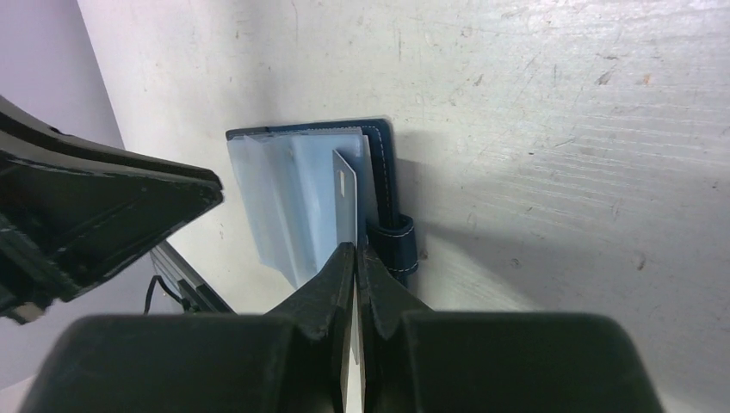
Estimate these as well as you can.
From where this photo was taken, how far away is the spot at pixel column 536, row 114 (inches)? Measured from the camera, the spot at pixel column 536, row 114 is 4.4 inches away.
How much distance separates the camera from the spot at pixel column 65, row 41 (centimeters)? The spot at pixel column 65, row 41 has a depth from the camera of 56.2 centimeters.
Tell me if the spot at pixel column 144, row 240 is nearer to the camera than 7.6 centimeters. no
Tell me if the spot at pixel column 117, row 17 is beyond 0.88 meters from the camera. no
